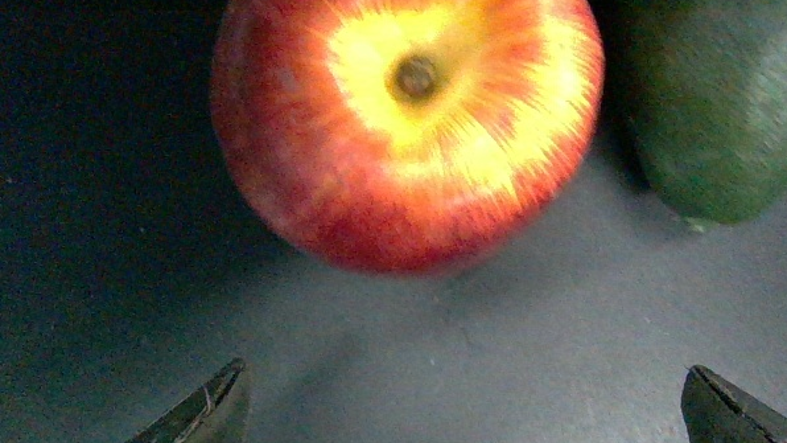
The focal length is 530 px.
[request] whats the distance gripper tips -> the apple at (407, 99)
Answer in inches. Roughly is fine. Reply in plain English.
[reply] Estimated at 2 inches.
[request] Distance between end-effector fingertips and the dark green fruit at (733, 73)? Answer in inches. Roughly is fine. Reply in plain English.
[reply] About 4 inches.
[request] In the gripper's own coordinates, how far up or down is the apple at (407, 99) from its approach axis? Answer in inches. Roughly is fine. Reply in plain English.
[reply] The gripper should go 2 inches up.
